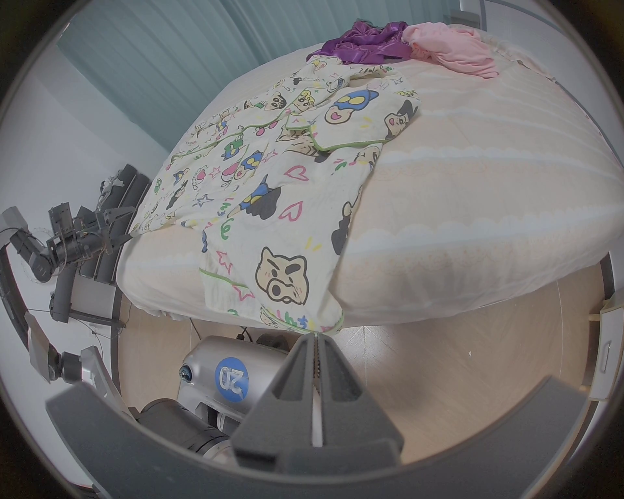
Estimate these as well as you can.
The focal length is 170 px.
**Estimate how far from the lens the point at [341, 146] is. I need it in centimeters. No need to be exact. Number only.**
14

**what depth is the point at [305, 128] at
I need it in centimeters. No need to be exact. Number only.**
18

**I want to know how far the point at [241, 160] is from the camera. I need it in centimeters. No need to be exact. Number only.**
20

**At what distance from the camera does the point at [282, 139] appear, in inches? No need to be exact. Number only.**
7

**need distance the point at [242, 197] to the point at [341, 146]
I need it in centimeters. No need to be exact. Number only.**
11

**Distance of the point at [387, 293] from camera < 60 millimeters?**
No.

